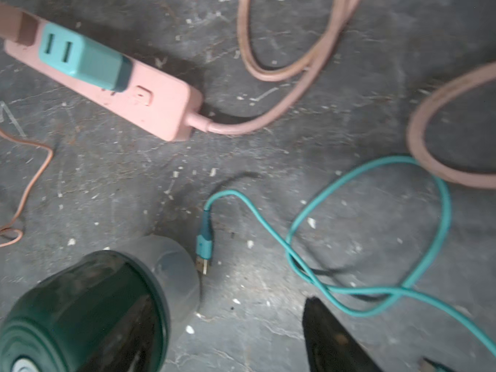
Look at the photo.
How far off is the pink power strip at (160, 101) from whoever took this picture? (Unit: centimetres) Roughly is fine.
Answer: ~19 cm
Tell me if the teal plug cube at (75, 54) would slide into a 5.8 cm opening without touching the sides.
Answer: yes
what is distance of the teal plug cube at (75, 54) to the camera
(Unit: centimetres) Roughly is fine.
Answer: ~16 cm
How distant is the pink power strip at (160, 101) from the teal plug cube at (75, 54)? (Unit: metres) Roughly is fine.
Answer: ~0.06 m
